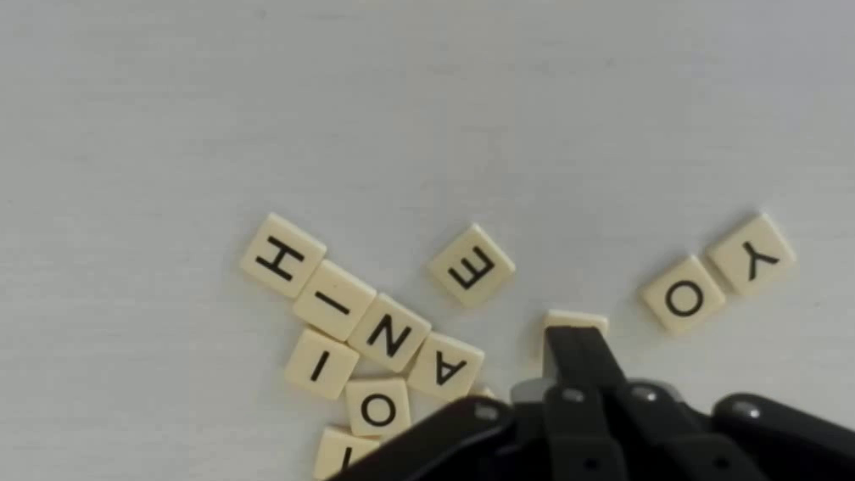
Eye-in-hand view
How far is the partly hidden tile at (334, 299) from where the picture was taken?
Options: 18 cm | 8 cm
18 cm
Judging by the image, how wide do you think the partly hidden tile at (334, 299) is?
Options: 2 cm | 3 cm
2 cm
